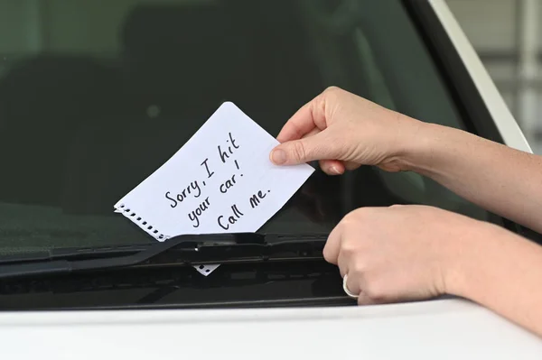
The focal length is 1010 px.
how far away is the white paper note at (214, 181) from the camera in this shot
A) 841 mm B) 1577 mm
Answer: A
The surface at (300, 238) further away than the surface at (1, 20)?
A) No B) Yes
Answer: A
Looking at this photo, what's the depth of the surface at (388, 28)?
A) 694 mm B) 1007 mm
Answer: B
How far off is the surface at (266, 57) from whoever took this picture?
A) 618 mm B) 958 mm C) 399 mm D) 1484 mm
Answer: B
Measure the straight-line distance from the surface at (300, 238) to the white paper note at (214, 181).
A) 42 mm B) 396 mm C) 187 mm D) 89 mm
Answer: D
